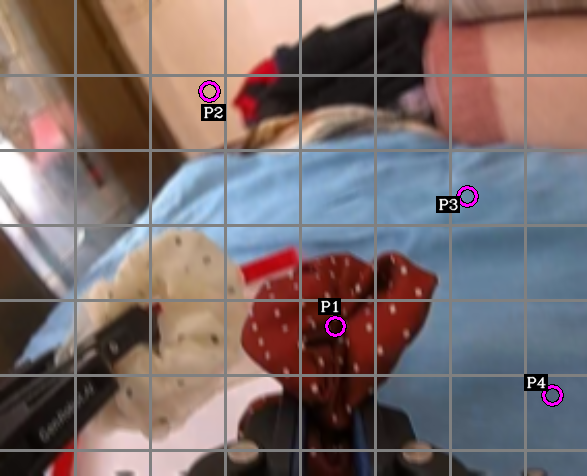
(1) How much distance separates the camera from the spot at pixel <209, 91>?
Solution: 112.1 cm.
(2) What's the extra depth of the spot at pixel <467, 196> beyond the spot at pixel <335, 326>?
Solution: 27.8 cm.
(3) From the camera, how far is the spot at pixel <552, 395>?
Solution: 18.7 cm.
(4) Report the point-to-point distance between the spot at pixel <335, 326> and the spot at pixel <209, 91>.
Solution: 115.2 cm.
